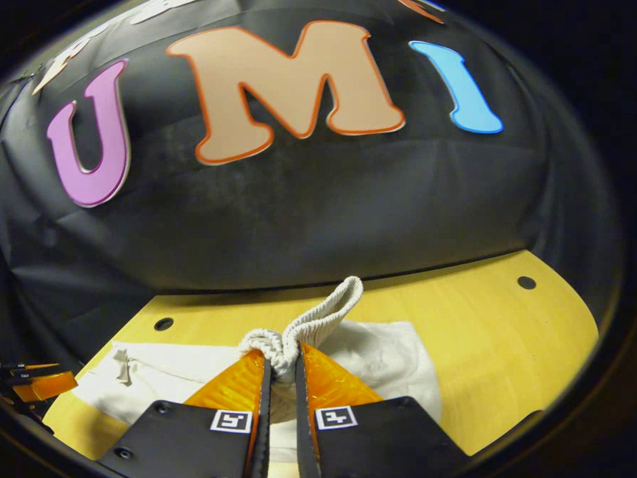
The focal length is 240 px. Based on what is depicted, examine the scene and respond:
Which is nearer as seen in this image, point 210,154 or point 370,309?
point 210,154

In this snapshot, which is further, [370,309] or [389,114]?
[370,309]

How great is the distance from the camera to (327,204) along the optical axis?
37.0 cm

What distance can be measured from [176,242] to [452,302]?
54.2cm

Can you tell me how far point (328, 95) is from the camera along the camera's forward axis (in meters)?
0.28

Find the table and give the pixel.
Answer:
(537,345)

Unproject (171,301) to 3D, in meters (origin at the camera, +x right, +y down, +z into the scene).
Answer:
(-0.358, 0.175, 0.461)

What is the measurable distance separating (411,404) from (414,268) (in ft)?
1.43

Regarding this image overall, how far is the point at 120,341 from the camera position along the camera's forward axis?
1.013 ft

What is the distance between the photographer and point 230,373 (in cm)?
9.0

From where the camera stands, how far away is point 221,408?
0.06 meters

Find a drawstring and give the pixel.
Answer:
[122,365]

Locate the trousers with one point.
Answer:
(386, 359)

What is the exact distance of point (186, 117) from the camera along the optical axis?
252mm

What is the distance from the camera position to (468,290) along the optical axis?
40.5 cm

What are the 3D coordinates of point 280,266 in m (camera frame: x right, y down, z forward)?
(-0.070, 0.058, 0.420)

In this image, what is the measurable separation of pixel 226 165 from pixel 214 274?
240mm

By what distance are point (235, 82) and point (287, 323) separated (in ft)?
1.52

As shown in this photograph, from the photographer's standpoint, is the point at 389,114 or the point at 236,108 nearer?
the point at 236,108

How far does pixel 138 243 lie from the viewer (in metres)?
0.34
